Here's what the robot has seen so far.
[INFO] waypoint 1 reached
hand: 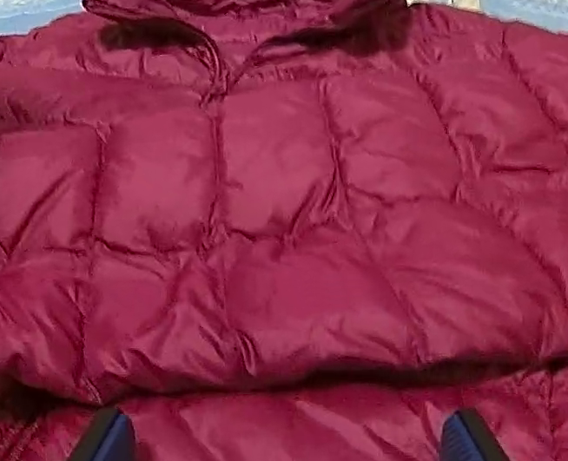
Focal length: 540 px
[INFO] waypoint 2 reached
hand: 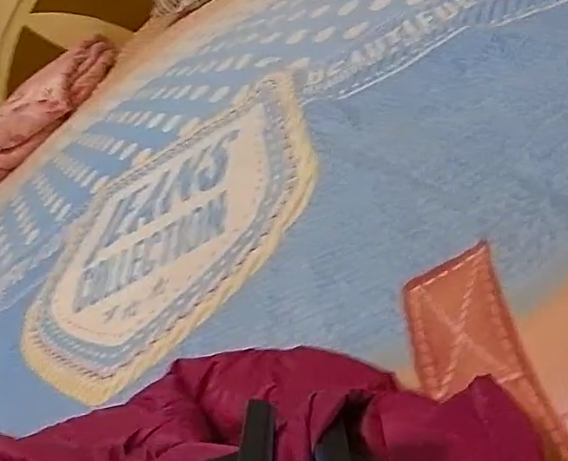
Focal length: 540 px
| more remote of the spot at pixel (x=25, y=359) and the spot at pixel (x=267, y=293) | The spot at pixel (x=25, y=359). |
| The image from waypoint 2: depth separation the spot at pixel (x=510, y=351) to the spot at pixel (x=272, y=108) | 11 inches. |
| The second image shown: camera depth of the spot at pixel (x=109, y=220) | 20 inches. |
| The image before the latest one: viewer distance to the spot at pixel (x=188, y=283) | 6 inches. |
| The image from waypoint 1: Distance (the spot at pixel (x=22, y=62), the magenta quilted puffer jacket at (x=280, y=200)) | 8 inches. |
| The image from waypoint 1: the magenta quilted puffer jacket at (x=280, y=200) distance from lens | 7 inches. |
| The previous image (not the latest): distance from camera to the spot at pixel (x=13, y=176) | 7 inches. |
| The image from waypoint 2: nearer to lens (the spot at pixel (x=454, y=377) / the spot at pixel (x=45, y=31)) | The spot at pixel (x=454, y=377). |
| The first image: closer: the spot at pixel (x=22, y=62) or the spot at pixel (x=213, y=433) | The spot at pixel (x=213, y=433). |
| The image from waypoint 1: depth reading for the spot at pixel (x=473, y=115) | 8 inches. |
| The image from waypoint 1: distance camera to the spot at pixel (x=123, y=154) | 8 inches. |
